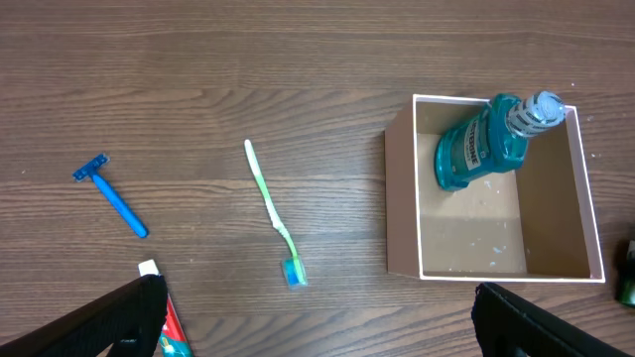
For the tool tip to get to the toothpaste tube, move it 153 mm to the left, 230 mm down and 156 mm forward.
The approach-axis offset between the TCP and the Listerine bottle at x=481, y=148 is 225 mm.
For the fingers to line up with the box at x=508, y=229, the hand should shift 247 mm to the right.
To grasp the Listerine bottle at x=481, y=148, the jaws have to slide right.
Looking through the camera, the box is about 416 mm away.
